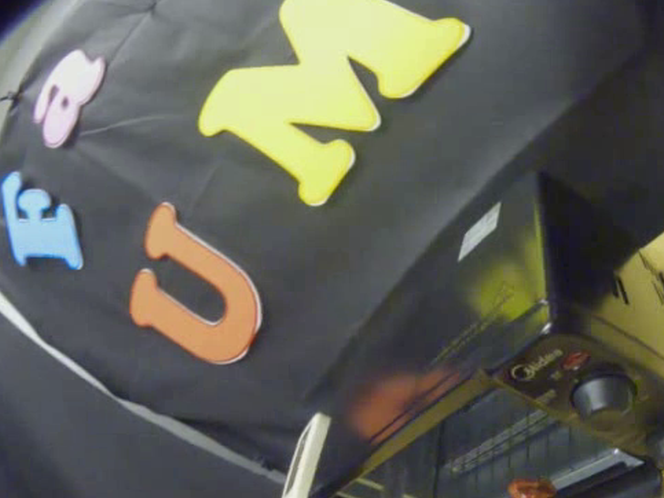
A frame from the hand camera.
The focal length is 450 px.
Point [341, 450] — depth?
33.2 cm

How far are point [305, 143] and point [529, 253] from each other?
49.3 cm

How far is point [277, 356] from where the picture was taken?
86.0 cm

closer to camera: point [501, 132] or point [529, 253]?
point [529, 253]

From where this photo was taken, how far away is point [305, 143]?
66.0 cm

What's the depth of point [425, 145] in this frame?
59.1 cm

